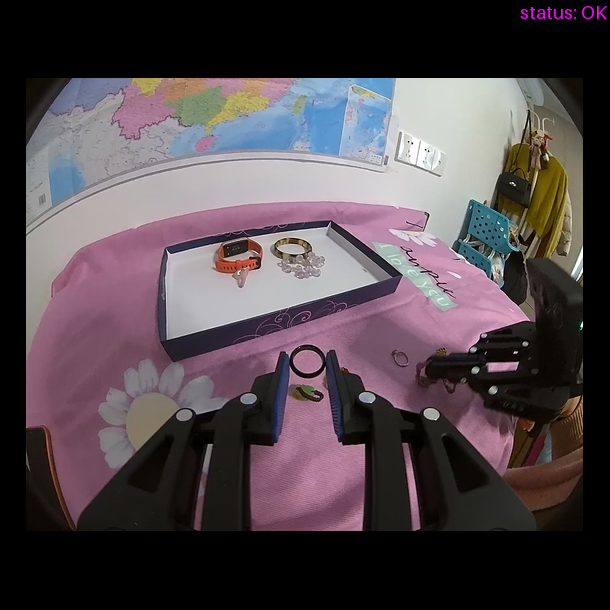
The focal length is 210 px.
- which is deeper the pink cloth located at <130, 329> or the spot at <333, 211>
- the spot at <333, 211>
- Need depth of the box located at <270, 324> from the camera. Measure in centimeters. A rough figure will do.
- 21 cm
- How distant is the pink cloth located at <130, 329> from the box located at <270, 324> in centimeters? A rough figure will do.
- 17 cm
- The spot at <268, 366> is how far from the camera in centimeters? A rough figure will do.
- 19 cm
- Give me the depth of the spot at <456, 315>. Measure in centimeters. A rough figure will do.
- 27 cm
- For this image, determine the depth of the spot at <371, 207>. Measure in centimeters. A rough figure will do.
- 50 cm
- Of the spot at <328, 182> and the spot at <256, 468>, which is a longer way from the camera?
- the spot at <328, 182>
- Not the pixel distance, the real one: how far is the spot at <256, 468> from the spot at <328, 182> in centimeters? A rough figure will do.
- 51 cm
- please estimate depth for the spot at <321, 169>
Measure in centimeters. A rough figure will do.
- 40 cm
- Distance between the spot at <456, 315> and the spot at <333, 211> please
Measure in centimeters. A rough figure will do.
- 34 cm
